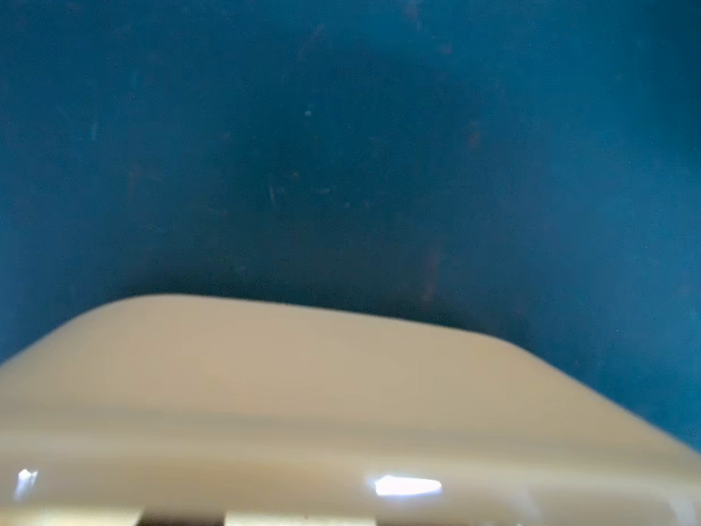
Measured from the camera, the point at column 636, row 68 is 9.6 centimetres away.
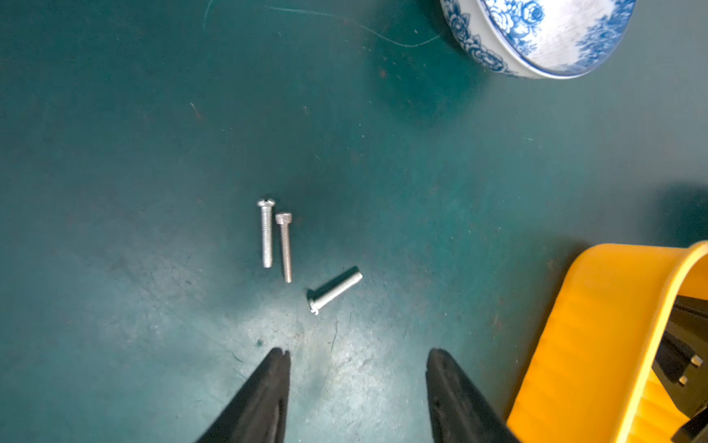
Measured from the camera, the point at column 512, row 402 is 20.1 centimetres away.
